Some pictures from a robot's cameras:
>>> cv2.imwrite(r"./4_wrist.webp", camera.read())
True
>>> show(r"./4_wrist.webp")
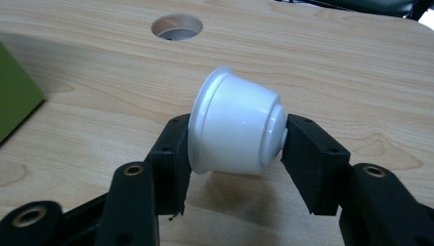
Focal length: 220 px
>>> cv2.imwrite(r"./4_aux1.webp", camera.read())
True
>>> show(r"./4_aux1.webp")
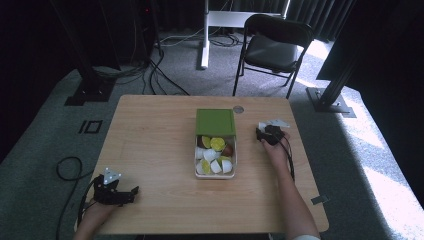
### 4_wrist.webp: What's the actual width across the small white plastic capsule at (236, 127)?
3.9 cm

